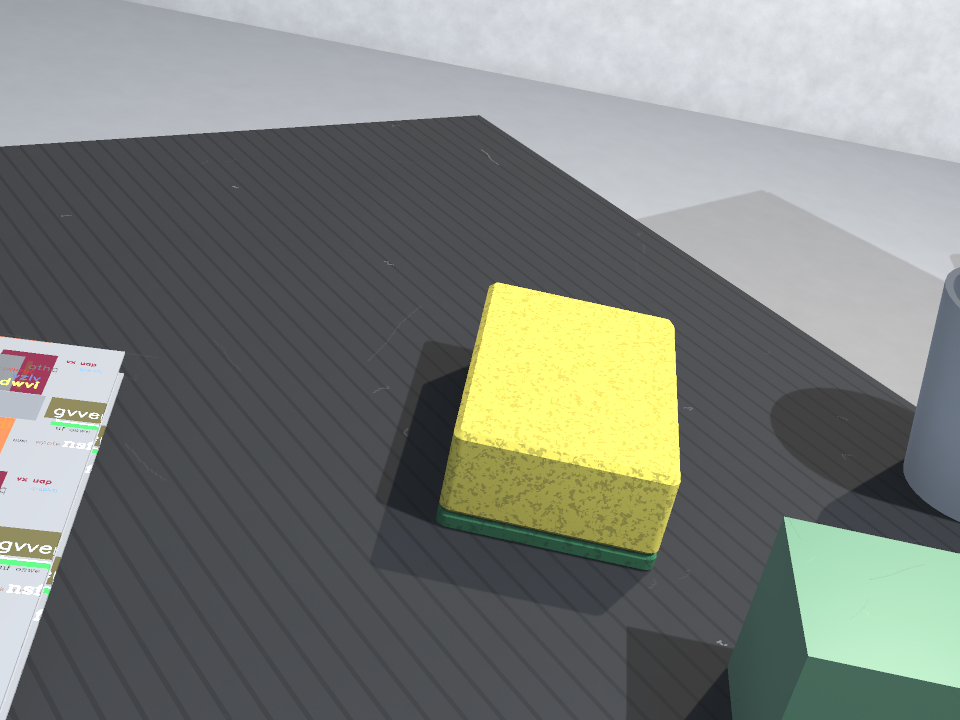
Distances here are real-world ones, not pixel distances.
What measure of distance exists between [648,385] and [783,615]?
0.128 meters

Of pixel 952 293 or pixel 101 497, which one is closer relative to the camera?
pixel 101 497

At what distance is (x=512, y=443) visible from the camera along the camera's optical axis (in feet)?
1.330

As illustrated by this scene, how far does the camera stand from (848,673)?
0.313 metres

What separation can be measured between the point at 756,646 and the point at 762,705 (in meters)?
0.022

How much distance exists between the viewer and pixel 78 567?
375 mm

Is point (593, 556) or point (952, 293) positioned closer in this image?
point (593, 556)

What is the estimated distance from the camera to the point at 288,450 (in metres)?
0.444

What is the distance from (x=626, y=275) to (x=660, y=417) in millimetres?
191

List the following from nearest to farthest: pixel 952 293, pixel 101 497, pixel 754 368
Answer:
pixel 101 497
pixel 952 293
pixel 754 368

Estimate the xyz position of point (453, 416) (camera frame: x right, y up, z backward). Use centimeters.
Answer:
(-1.0, -2.1, -48.2)

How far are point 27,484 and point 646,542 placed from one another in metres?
0.193

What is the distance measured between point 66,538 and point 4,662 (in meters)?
0.062

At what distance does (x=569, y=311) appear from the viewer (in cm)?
49.0

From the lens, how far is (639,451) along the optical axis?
1.358 feet

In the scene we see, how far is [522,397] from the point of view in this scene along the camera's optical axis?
43.0cm

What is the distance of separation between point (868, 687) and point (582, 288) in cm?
30.6

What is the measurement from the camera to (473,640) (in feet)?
1.244

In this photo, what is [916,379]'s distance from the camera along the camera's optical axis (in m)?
2.218

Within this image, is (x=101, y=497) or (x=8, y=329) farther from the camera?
(x=8, y=329)

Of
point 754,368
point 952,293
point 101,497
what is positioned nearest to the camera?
point 101,497

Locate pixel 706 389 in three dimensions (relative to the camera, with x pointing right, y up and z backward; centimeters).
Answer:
(9.4, -1.2, -53.5)

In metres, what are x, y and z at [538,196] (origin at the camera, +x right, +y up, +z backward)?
(0.031, 0.086, -0.681)
